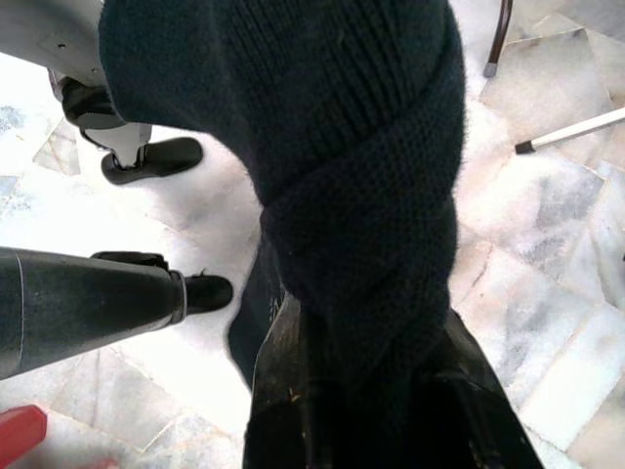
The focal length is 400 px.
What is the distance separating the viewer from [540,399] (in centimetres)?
74.3

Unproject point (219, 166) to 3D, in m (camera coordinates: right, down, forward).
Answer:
(-0.183, -0.116, 0.750)

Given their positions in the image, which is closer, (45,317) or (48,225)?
(45,317)

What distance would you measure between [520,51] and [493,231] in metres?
0.412

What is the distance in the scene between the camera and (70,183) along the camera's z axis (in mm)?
725

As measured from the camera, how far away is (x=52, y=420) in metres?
0.662

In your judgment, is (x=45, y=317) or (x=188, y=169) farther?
(x=188, y=169)

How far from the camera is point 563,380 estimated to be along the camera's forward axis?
2.462 feet

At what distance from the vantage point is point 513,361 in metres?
0.751

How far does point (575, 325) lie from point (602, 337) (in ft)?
0.181

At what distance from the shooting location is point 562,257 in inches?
31.13

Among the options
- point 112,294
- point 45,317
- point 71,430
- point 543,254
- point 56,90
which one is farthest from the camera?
point 543,254

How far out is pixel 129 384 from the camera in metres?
0.680

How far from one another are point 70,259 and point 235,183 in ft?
1.630

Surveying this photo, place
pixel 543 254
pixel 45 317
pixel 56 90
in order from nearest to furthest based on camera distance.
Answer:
pixel 45 317 → pixel 56 90 → pixel 543 254

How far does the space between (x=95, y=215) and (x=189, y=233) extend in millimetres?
177

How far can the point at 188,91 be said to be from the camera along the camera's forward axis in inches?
3.41

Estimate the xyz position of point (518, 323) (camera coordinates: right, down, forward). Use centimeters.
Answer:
(39.6, 18.9, 76.4)

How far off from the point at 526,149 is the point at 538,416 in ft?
1.713

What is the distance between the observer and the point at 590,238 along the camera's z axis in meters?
0.800

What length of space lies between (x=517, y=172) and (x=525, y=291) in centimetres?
24.5

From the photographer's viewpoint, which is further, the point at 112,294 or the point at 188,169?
the point at 188,169

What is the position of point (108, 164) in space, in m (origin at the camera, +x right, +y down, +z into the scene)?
(-0.372, -0.112, 0.703)
